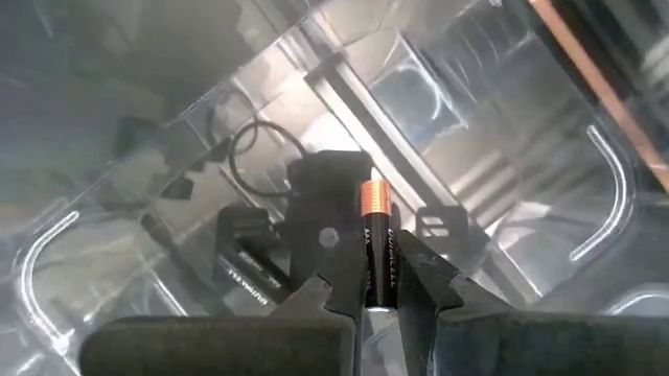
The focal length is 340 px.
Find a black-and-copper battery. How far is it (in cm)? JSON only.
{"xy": [374, 188], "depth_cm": 11.2}
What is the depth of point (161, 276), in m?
0.131
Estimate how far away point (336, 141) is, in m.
0.132
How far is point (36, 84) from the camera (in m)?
0.129
